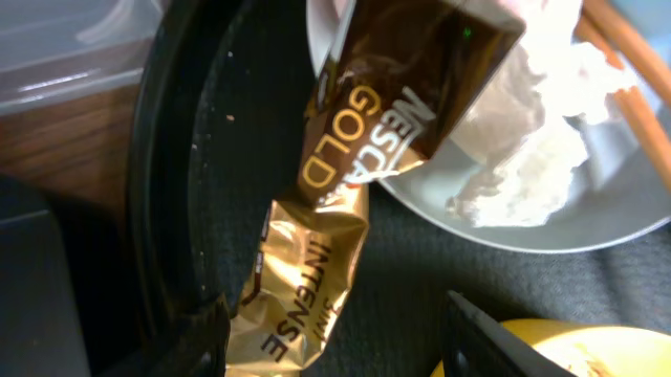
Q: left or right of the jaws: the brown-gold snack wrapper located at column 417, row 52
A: right
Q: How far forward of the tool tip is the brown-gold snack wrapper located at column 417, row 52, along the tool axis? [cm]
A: 0.6
